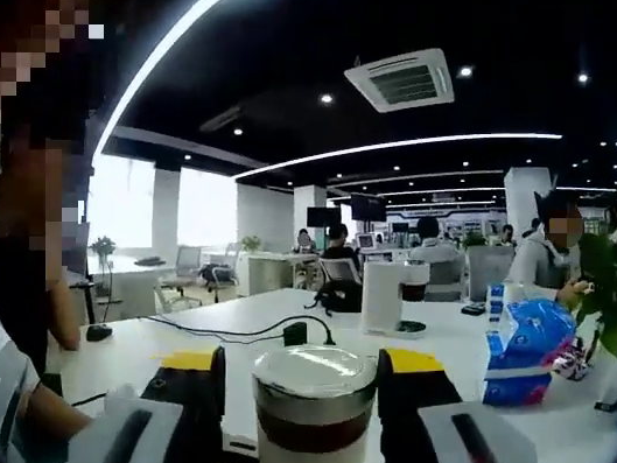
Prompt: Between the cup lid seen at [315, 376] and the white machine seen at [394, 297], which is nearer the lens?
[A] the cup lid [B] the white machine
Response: A

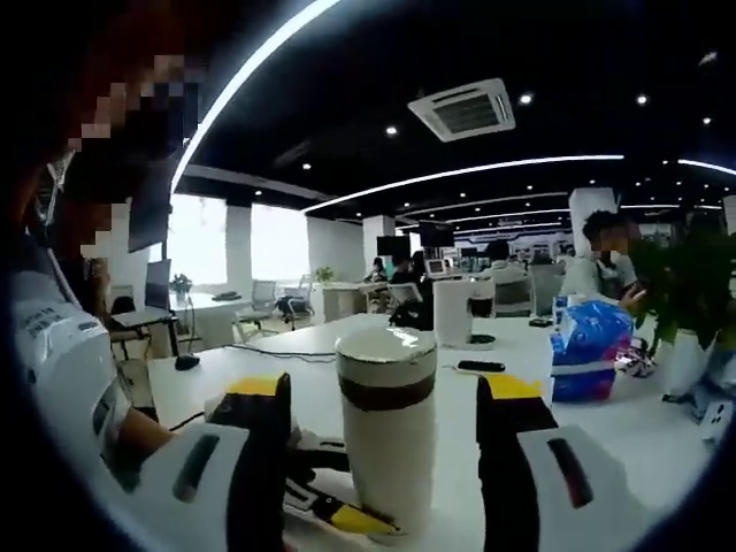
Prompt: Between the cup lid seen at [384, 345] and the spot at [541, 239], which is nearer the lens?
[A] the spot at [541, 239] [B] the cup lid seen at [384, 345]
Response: B

